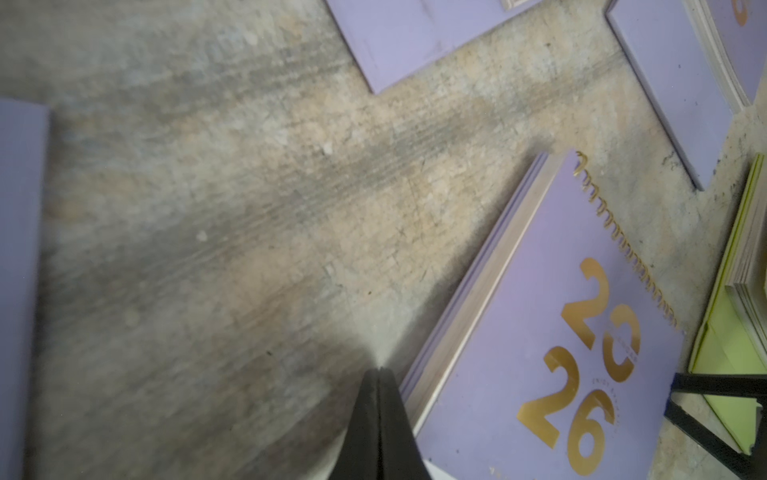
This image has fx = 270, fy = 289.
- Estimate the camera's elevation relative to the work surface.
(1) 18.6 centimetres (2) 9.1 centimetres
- 2
